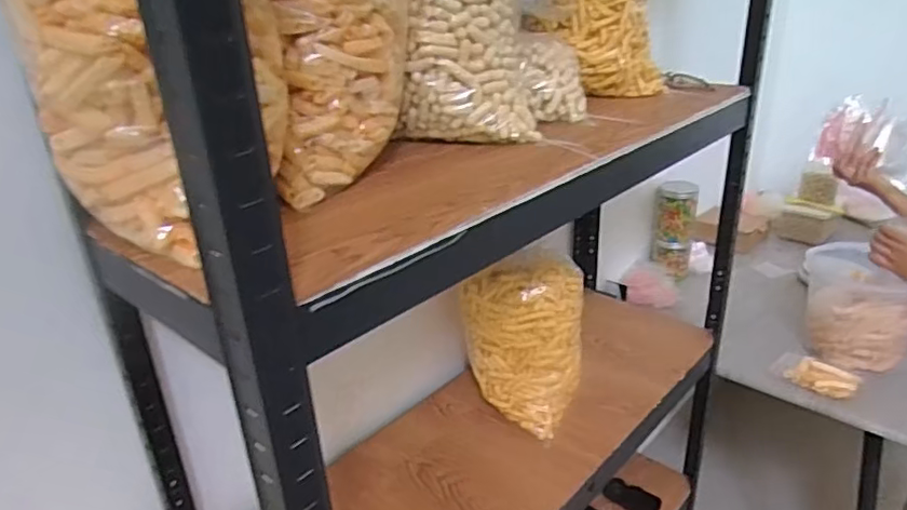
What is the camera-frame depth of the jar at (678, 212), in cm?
154.8
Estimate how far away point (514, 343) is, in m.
0.915
